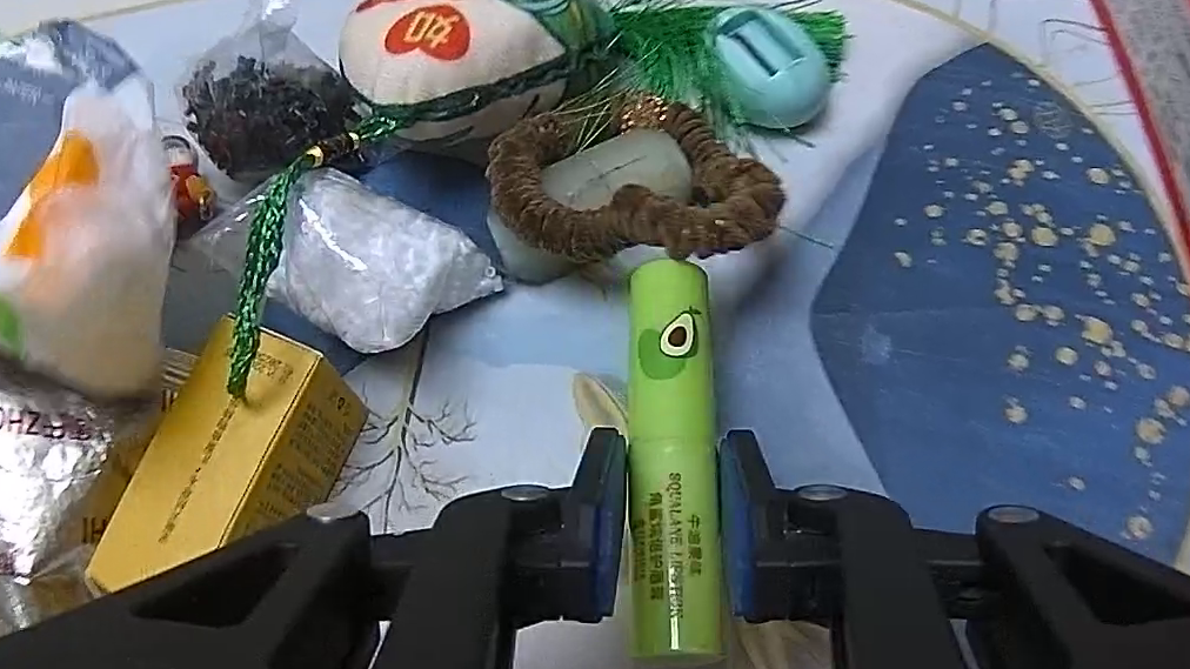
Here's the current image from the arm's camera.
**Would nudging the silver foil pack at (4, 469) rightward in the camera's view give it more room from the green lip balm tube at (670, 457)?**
no

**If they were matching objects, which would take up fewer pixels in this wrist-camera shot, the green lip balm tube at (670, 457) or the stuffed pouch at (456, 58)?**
the stuffed pouch

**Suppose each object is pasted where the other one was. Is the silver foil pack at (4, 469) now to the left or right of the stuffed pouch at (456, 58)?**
right

